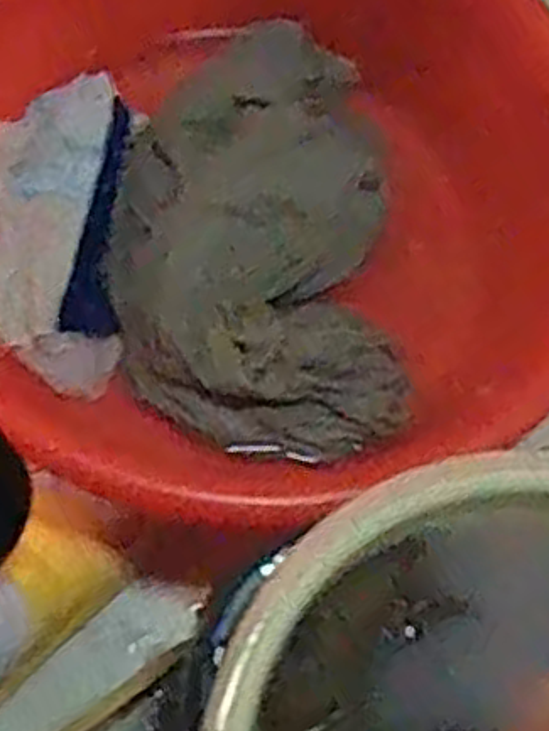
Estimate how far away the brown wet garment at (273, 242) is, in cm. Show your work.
Endpoints: (262, 20), (311, 464)
True size ~ 33.4 cm
Size in pixels = sqrt((311 - 262)**2 + (464 - 20)**2) = 447 px
Focal length ~ 1060 px
Distance from the camera = focal length * true size / size in pixels = 1060 * 33.4 / 447 = 79.2 cm
